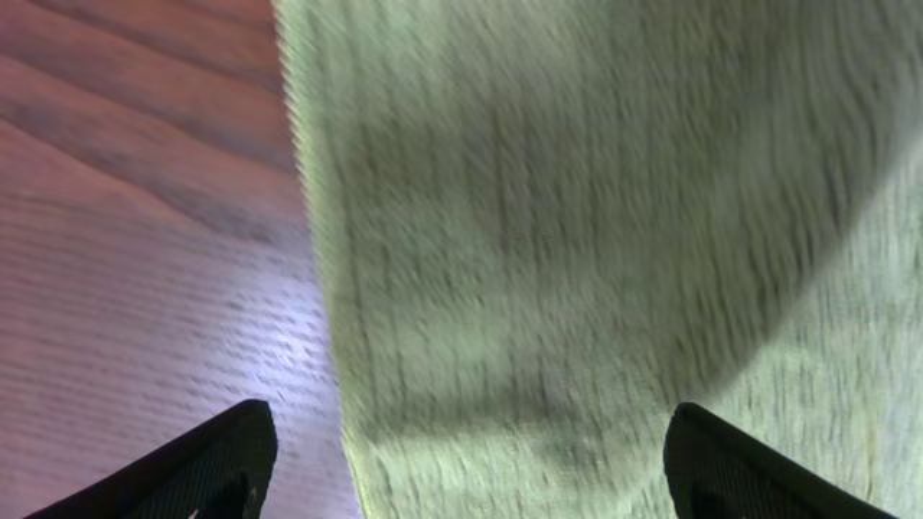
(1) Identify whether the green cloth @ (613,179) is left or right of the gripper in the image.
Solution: right
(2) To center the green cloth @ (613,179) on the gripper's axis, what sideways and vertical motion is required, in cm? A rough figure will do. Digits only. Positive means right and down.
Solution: (4, -4)
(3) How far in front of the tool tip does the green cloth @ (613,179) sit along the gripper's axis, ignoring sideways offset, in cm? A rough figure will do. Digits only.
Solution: 4
